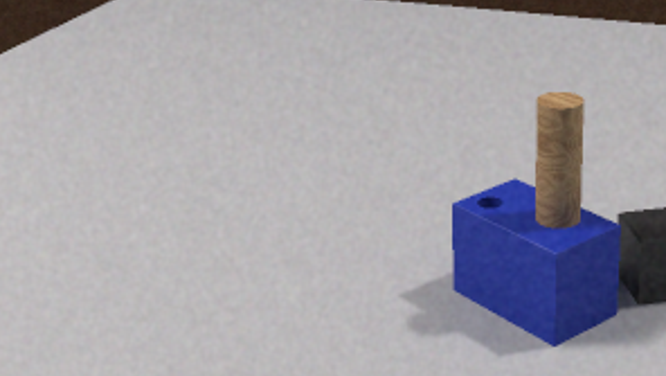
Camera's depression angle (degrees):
25
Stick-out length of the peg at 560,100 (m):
0.057
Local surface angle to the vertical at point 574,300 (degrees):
0
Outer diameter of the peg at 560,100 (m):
0.020
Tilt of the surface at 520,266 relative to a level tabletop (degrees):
90
